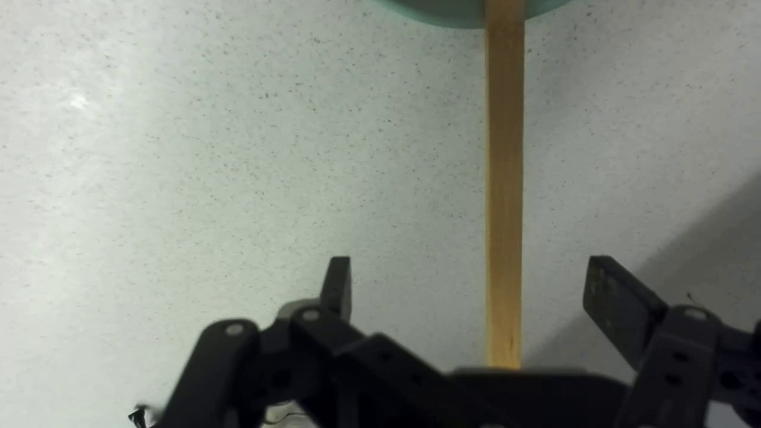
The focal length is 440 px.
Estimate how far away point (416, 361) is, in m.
0.091
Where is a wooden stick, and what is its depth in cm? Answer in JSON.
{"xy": [508, 153], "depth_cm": 18.3}
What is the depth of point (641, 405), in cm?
7.5
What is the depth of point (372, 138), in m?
0.324
